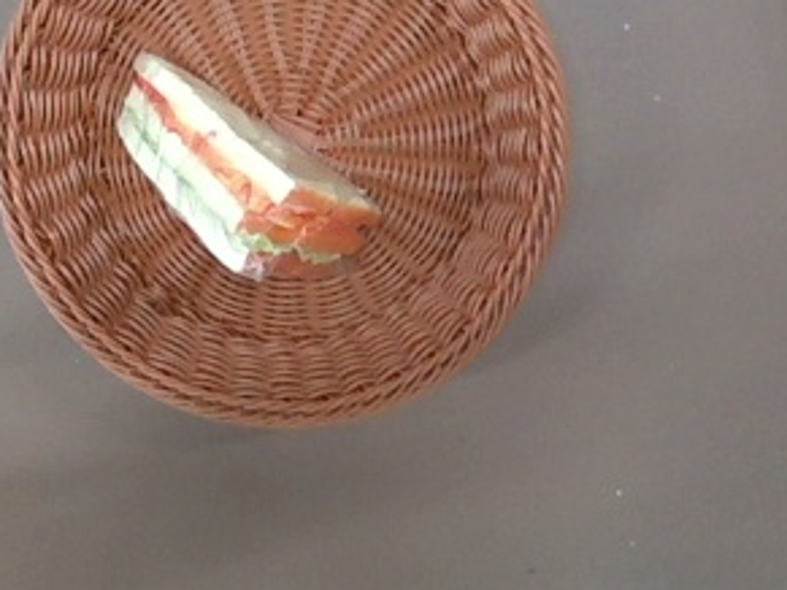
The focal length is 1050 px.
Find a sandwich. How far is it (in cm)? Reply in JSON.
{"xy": [269, 207], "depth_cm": 47.1}
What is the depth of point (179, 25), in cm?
55.6
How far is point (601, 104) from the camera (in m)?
0.579
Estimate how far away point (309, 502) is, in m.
0.637
